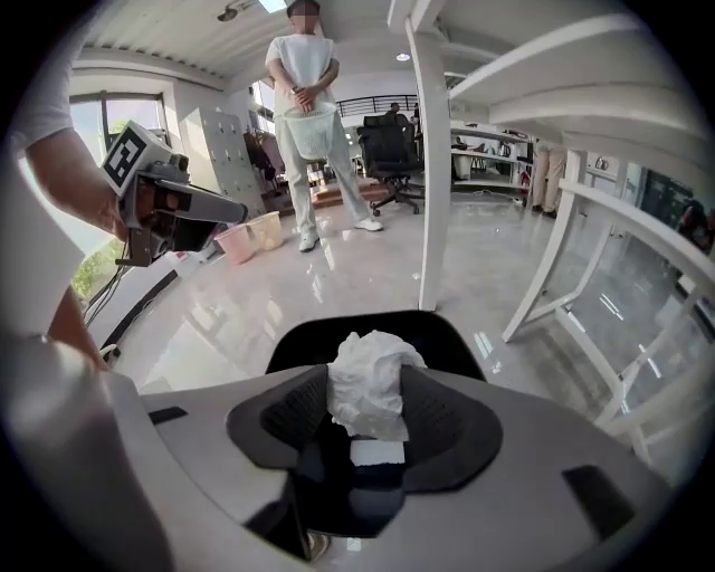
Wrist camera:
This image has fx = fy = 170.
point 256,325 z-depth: 61.3 cm
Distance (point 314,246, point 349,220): 58.4 cm
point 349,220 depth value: 158.3 cm
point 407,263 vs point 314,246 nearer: point 407,263
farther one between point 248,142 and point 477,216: point 248,142
